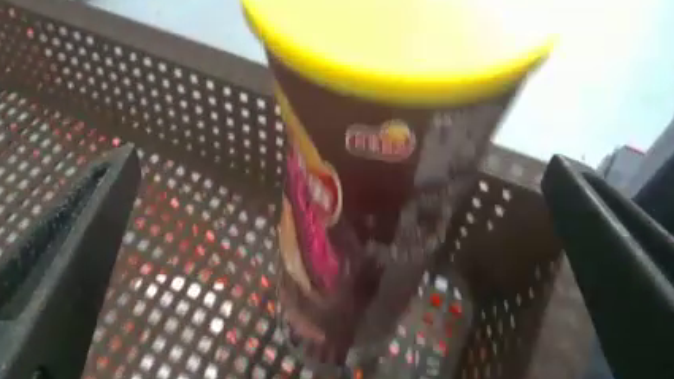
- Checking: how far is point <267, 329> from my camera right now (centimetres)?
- ~25.7 centimetres
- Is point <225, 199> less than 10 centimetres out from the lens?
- No
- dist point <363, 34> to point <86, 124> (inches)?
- ~10.5 inches
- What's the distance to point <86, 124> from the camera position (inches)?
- ~12.6 inches
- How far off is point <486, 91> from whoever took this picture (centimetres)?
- ~11.0 centimetres
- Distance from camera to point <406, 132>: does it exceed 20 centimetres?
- No
